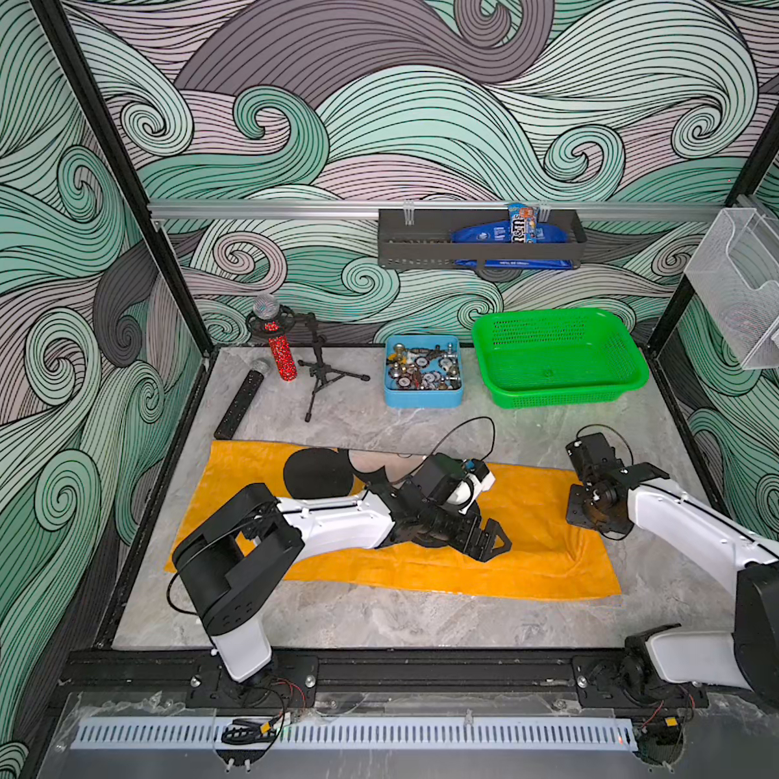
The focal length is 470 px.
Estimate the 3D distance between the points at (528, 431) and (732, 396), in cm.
42.6
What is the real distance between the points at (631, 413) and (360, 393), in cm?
64.3
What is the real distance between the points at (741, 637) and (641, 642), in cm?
22.8
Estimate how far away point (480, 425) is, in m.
1.08
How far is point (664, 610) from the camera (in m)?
0.82
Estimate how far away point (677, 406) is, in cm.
118.0
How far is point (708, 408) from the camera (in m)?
1.06
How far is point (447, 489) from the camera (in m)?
0.70
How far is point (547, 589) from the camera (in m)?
0.84
